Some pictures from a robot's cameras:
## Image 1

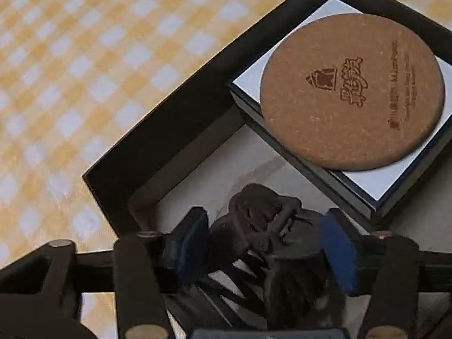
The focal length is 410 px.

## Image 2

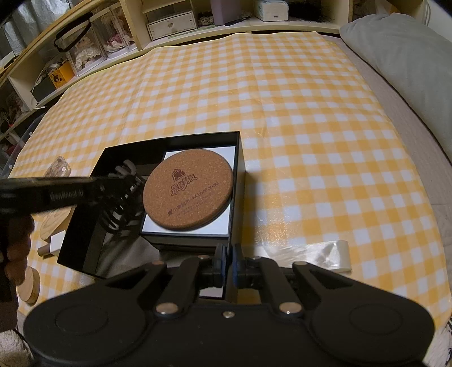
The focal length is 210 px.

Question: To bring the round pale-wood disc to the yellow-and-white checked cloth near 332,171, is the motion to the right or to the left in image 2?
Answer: Right

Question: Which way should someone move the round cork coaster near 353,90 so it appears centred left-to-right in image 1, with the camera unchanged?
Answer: Left

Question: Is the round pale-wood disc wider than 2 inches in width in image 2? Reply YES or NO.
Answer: YES

